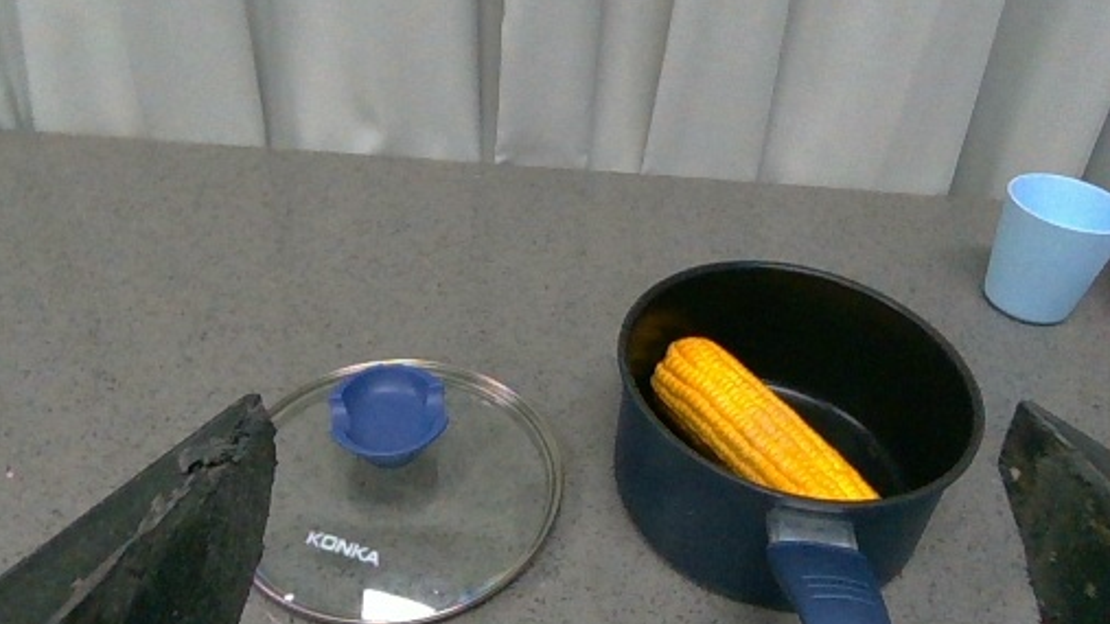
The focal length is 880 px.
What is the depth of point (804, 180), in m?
0.75
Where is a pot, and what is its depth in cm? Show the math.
Position in the image: (695, 506)
Opposite edges: (620, 490), (918, 538)
Size in pixels = √((918 − 620)² + (538 − 490)²) = 302 px
Real size ≈ 13.5 cm
Depth = focal length × real size ÷ size in pixels = 880 × 13.5 ÷ 302 = 39.3 cm
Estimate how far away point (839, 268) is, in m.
0.64
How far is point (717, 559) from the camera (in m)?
0.39
